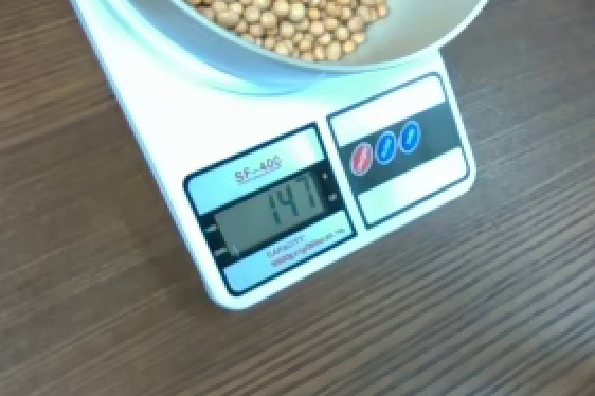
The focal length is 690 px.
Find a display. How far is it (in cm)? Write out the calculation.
Pixel: (286, 206)
Endpoints: (222, 236), (318, 192)
Size in the image = √((318 - 222)² + (236 - 192)²) = 106 px
True size ≈ 4.8 cm
Depth = focal length × true size / size in the image = 690 × 4.8 / 106 = 31.2 cm
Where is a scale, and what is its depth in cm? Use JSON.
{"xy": [305, 170], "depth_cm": 30.3}
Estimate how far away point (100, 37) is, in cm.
25.9
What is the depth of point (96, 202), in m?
0.285
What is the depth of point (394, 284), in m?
0.344
